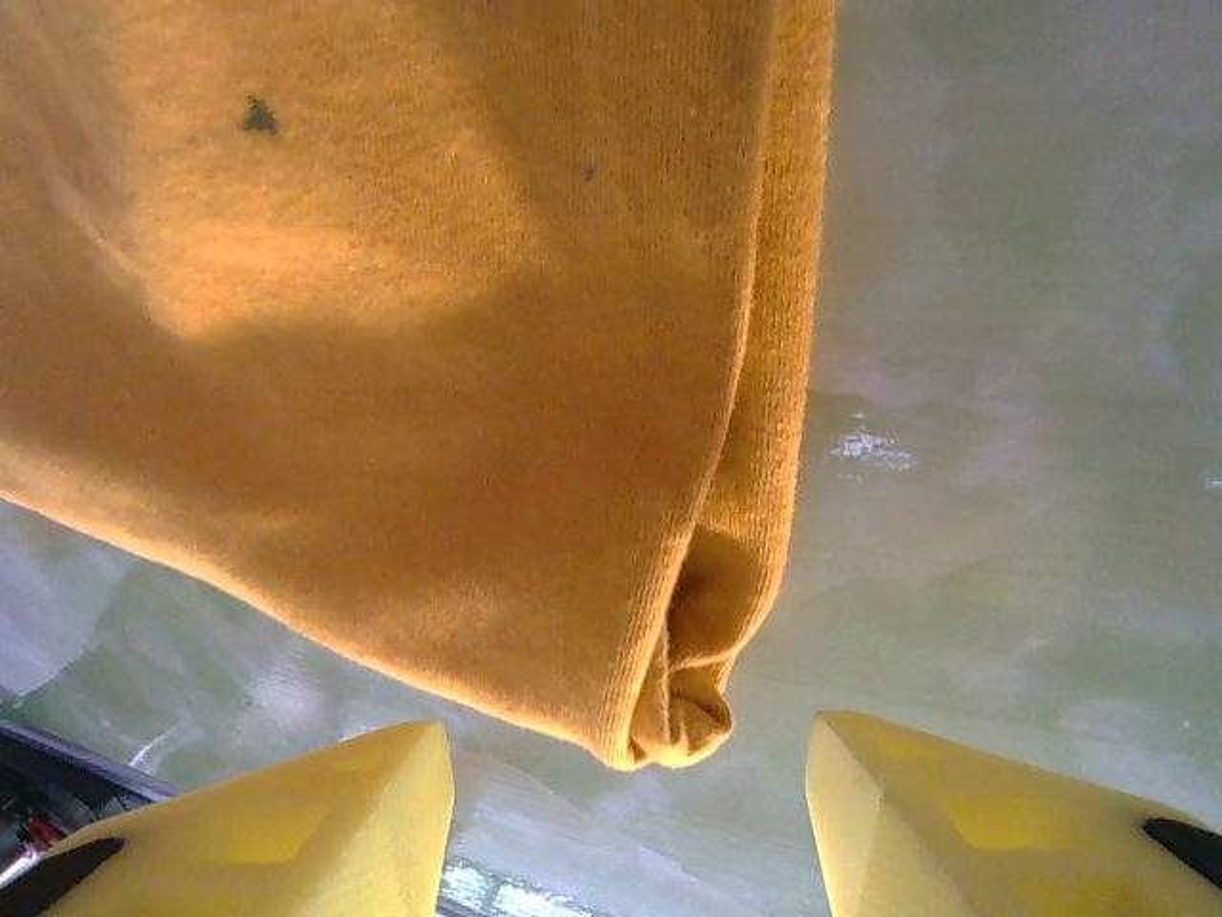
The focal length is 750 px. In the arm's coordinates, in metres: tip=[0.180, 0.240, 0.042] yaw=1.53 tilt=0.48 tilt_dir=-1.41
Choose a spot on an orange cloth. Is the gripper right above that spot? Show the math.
Orange cloth: pixel (405, 304)
Where the gripper would land: (660, 699)
Error right in the picture ≈ -0.041 m
Error up in the picture ≈ 0.046 m
Picture right, in the arm's axes = (cos(yaw), sin(yaw)) = (cos(1.53), sin(1.53)) = (0.041, 0.999)
Picture up, in the arm's axes = (-sin(yaw), cos(yaw)) = (-0.999, 0.041)
Move = error right × picture right + error up × picture up = -0.041 × (0.041, 0.999) + 0.046 × (-0.999, 0.041) = (-0.048, -0.039) m
Goal = tip + move = (0.180, 0.240) + (-0.048, -0.039) = (0.132, 0.201) m
Length of the move = √((-0.048)² + (-0.039)²) = 0.062 m
Lined up (within 0.02 m)? 0.062 ≥ 0.02, so no
